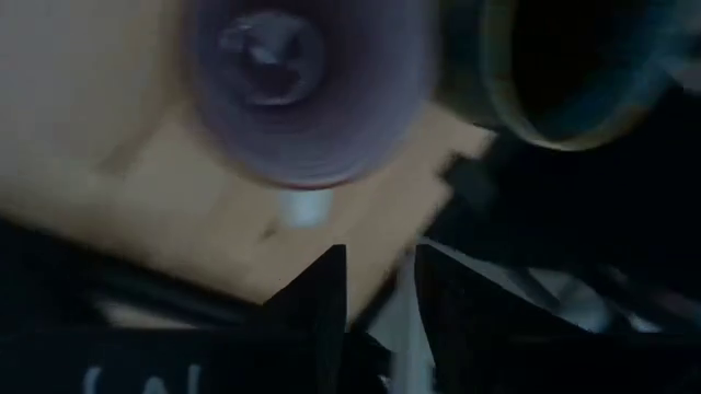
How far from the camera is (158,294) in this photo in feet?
0.69

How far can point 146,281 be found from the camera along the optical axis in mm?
210

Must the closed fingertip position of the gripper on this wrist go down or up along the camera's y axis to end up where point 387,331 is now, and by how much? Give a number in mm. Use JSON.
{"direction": "down", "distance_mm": 75}

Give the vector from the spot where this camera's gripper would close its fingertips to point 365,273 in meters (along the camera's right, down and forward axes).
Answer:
(0.000, 0.040, 0.176)

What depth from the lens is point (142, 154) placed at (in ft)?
0.63

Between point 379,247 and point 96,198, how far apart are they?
0.617 feet

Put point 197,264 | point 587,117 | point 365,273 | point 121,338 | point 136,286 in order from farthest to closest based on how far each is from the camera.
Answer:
point 365,273
point 197,264
point 136,286
point 587,117
point 121,338

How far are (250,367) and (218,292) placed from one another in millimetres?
226

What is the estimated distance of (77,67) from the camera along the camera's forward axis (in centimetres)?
16.6

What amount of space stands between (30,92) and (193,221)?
0.320 feet

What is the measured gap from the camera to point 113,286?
20.1 centimetres

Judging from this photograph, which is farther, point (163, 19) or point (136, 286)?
point (136, 286)

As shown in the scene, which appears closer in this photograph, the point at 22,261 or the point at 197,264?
the point at 22,261

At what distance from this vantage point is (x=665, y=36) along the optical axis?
149 mm

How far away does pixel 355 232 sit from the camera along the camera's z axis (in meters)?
0.27

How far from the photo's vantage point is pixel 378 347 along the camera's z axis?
25.3 centimetres

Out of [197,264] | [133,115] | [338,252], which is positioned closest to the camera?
[338,252]

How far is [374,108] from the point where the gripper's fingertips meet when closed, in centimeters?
5.5

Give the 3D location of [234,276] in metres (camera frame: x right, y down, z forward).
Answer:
(-0.080, 0.052, 0.241)

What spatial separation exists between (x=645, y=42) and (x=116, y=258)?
0.954 feet

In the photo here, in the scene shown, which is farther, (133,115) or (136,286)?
(136,286)

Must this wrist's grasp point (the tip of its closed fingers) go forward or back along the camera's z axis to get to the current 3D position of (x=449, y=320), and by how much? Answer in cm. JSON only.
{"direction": "back", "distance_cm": 3.2}

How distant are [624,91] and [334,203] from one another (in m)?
0.17

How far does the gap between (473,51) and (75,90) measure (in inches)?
7.18

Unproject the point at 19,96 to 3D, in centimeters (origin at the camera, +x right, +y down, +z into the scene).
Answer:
(-15.3, -4.8, 16.2)

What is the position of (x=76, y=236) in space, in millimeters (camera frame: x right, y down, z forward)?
(-152, 20, 193)

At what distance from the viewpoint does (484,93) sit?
0.439 ft
